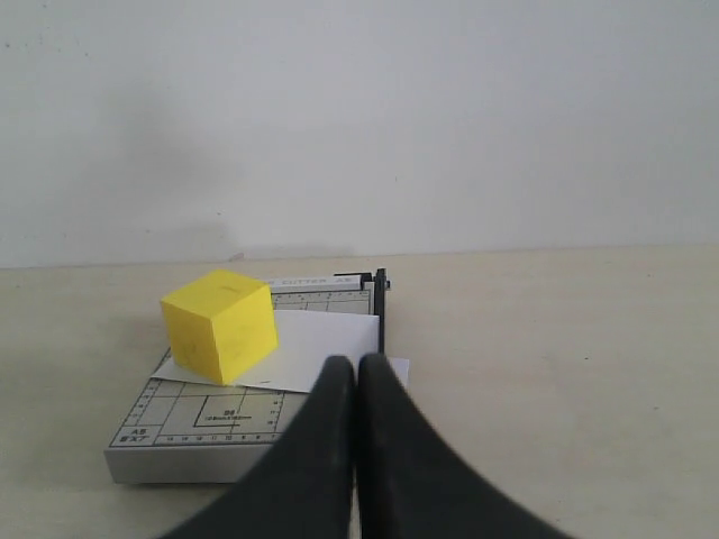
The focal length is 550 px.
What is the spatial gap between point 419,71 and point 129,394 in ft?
1.414

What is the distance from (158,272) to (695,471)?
59.2cm

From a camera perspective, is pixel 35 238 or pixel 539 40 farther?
pixel 35 238

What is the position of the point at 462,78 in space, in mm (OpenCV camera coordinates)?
(114, -183, 603)

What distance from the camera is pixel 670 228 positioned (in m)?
0.662

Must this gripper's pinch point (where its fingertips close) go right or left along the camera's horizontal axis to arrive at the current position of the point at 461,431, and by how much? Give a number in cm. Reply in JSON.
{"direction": "right", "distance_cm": 7.8}

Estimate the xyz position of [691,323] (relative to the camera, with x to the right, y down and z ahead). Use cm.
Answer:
(30.9, 7.2, 51.8)

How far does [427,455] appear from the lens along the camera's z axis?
0.078m

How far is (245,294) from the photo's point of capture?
425 mm

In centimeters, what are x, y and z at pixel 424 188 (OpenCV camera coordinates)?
(7.9, -7.0, 65.9)

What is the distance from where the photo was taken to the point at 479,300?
584mm

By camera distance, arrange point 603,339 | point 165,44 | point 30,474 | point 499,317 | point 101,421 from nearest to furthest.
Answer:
point 30,474, point 101,421, point 603,339, point 499,317, point 165,44

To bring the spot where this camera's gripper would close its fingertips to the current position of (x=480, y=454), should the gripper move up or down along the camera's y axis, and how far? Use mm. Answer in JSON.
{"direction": "down", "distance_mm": 115}

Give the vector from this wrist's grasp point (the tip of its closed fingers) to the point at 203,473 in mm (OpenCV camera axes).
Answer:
(-103, 121, 256)

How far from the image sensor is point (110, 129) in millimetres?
653

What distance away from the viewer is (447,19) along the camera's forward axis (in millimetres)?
579

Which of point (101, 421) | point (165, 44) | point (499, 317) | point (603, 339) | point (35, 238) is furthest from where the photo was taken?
point (35, 238)

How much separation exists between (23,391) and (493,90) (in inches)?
21.64

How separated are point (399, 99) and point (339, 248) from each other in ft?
0.652

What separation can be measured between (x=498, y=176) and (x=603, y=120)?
4.94 inches

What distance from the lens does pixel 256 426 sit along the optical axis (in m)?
0.382

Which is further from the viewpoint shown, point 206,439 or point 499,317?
point 499,317

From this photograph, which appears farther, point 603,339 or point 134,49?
point 134,49

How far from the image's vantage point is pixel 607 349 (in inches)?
19.38

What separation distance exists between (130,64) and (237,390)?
15.87 inches

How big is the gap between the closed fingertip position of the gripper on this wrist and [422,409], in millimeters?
339

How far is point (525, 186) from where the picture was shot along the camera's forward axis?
25.61 inches
